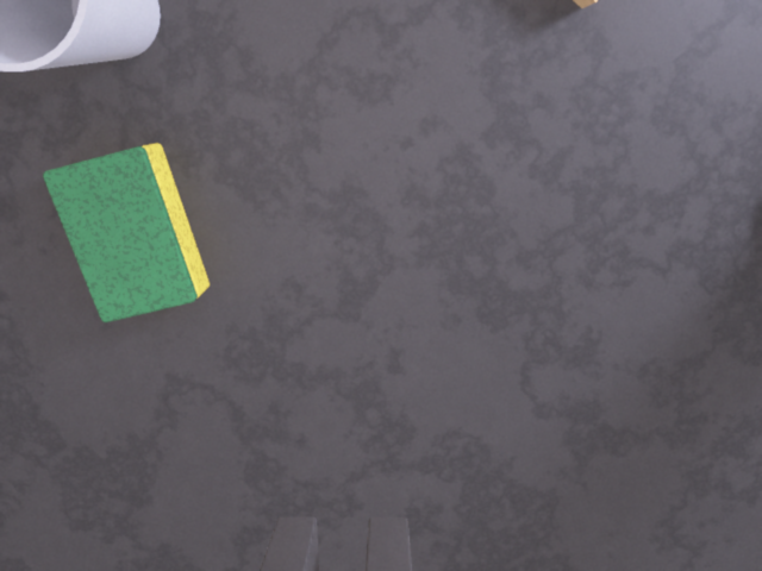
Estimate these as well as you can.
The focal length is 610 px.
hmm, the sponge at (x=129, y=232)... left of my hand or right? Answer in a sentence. With the gripper as reference, the sponge at (x=129, y=232) sits to the left.
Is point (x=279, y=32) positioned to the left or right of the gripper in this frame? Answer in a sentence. The side of the gripper that point (x=279, y=32) is on is the left.
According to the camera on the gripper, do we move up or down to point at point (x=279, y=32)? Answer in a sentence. In this camera frame, the fingers aim at point (x=279, y=32) once they move up.
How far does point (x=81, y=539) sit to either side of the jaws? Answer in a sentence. Centering the tool tip on point (x=81, y=539) calls for a sideways translation of 215 millimeters to the left.
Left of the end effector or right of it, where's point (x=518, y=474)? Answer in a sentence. The lateral correction needed for point (x=518, y=474) is to the right.
